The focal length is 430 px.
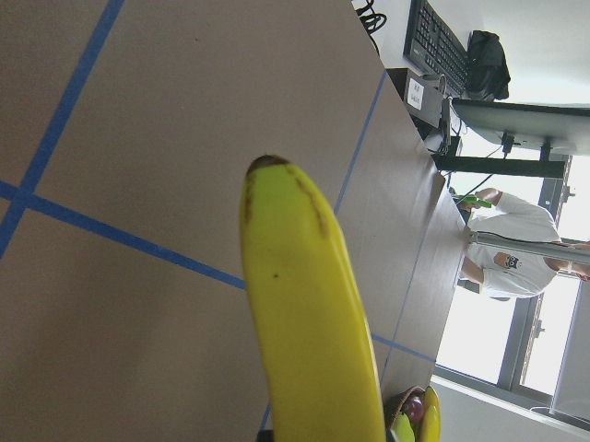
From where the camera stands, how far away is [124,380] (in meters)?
0.381

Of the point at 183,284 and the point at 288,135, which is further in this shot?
the point at 288,135

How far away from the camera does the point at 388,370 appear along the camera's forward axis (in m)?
0.934

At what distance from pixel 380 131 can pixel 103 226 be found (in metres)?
0.490

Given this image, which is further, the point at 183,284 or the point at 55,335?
the point at 183,284

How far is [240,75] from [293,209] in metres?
0.326

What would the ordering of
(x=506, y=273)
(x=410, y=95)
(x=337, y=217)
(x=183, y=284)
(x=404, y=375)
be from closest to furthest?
1. (x=183, y=284)
2. (x=337, y=217)
3. (x=410, y=95)
4. (x=404, y=375)
5. (x=506, y=273)

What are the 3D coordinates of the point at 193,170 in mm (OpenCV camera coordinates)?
(-96, -49, 404)

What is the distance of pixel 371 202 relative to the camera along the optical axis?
72.0 centimetres

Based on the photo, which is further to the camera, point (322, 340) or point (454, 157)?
point (454, 157)

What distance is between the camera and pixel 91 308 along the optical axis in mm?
344

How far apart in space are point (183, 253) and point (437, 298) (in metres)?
0.894

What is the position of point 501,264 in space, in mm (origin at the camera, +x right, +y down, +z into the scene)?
(1072, 218, 2217)

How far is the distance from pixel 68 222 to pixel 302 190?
24.1cm

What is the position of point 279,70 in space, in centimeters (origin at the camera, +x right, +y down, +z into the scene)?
(-1.7, -17.0, 47.8)

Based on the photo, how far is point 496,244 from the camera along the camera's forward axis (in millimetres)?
1248

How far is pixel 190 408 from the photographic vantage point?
455 millimetres

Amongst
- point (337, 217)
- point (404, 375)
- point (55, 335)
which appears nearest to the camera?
point (55, 335)

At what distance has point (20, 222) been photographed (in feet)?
0.954

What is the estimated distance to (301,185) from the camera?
0.491 feet

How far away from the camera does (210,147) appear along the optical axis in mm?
417

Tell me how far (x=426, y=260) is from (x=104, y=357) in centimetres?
80.6

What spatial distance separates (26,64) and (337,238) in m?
0.257
